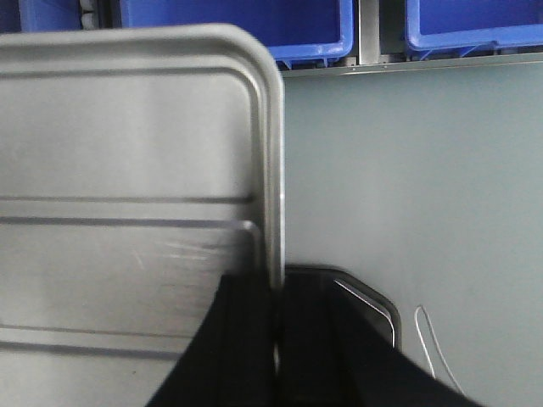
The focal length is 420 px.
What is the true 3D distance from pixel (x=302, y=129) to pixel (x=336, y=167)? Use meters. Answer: Approximately 0.166 meters
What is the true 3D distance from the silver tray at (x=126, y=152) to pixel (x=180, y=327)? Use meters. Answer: Approximately 0.062 meters
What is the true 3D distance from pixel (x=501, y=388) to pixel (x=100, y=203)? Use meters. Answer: Approximately 1.134 meters
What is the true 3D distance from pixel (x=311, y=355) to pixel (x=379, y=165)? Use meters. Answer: Approximately 0.882 meters
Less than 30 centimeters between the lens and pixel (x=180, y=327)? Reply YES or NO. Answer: YES
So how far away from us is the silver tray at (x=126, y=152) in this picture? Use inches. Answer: Approximately 5.3 inches
